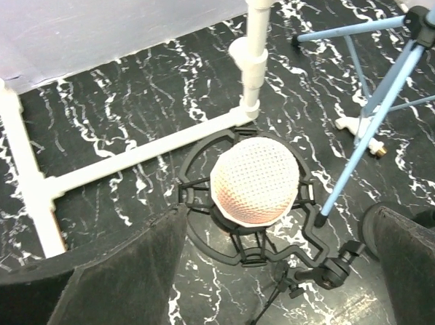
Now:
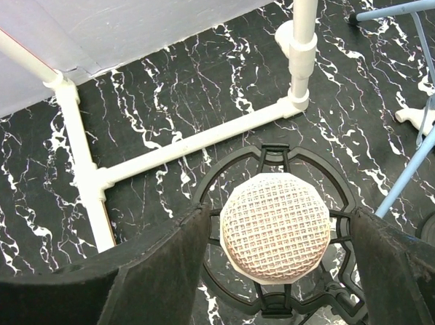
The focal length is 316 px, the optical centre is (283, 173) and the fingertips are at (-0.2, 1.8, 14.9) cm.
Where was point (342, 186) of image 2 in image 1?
[304, 168]
